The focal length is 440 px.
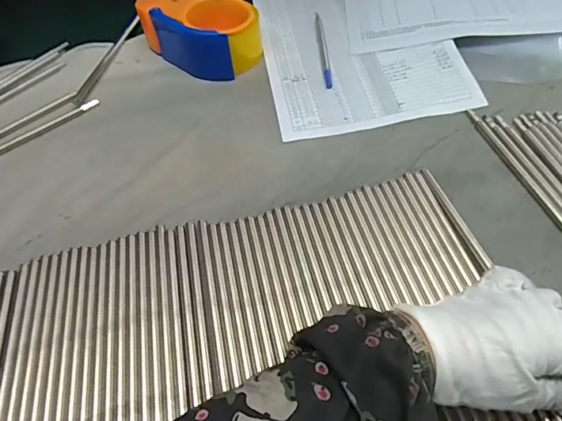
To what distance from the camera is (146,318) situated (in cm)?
33.0

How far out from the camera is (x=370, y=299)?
0.317 metres

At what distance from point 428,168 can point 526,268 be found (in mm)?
117

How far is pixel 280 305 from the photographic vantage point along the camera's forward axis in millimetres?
322

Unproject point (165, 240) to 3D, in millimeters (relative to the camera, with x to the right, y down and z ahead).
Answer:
(-96, 25, 372)

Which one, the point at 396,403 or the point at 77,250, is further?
the point at 77,250

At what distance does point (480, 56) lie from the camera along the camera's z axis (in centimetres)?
46.8

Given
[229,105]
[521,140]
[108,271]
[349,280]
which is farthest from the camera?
[229,105]

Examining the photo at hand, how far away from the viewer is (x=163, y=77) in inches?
20.39

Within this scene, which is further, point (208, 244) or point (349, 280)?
point (208, 244)

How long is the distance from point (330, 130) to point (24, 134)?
1.083 ft

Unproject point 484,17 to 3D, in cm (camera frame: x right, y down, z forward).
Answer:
(23.4, -22.3, 49.6)

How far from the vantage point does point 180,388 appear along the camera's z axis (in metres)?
0.297

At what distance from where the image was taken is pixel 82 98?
50.0cm

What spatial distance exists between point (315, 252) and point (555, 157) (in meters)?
0.234

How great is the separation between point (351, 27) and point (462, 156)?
23.4 cm

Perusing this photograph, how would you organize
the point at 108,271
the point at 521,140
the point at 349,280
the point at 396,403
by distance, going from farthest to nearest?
the point at 521,140 → the point at 108,271 → the point at 349,280 → the point at 396,403

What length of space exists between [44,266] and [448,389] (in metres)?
0.320

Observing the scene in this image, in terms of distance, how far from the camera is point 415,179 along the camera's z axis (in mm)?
380

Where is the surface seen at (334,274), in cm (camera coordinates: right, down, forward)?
(4.1, 4.8, 33.3)

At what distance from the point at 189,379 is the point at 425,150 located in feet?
0.915

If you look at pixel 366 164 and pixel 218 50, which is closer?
pixel 366 164

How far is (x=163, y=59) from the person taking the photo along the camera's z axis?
21.17 inches
